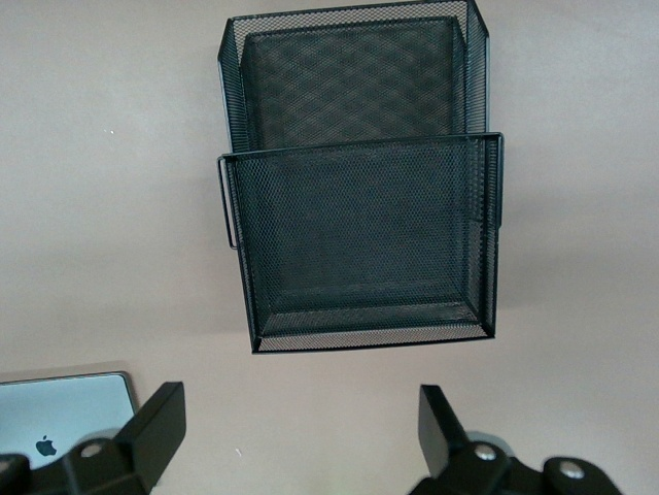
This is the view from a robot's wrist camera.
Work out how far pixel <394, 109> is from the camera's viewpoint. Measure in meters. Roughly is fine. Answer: 0.49m.
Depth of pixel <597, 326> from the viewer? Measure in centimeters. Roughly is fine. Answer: 55cm.
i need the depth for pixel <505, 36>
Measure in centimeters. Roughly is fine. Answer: 46cm.
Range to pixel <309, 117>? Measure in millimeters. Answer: 490mm.
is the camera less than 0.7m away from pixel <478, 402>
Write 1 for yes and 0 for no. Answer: 1
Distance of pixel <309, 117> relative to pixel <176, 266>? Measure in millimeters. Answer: 268mm.
